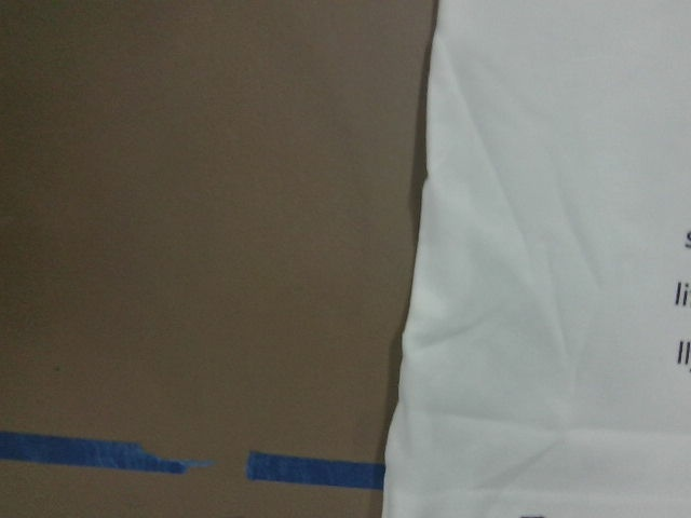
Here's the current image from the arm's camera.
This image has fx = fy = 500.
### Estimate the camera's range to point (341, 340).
18.9 centimetres.

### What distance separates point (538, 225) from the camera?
19.6 centimetres.

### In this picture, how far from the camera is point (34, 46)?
17.3 centimetres.

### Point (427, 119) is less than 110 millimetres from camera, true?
No.

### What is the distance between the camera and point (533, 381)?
20.0 centimetres.

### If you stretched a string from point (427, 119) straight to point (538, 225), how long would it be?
6.0 centimetres.

